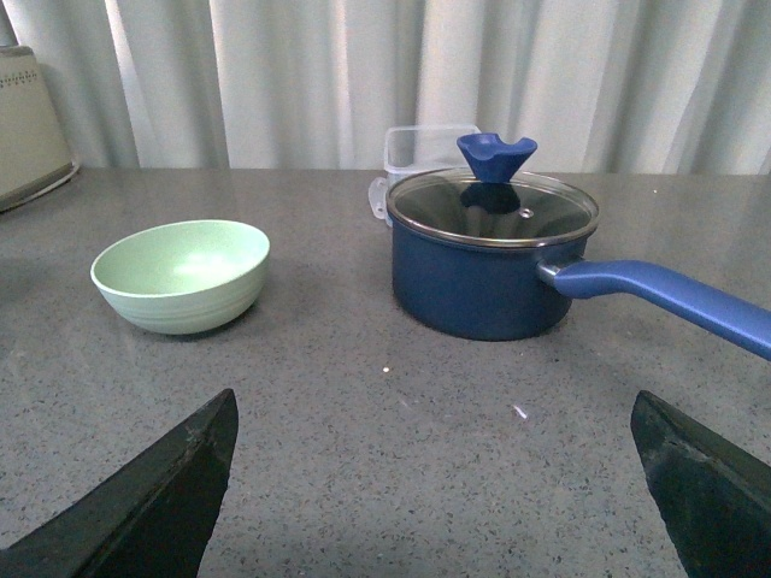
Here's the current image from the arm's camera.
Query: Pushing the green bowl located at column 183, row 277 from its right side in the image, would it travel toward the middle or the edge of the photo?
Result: The edge.
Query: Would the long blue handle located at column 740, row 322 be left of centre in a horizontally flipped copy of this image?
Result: Yes.
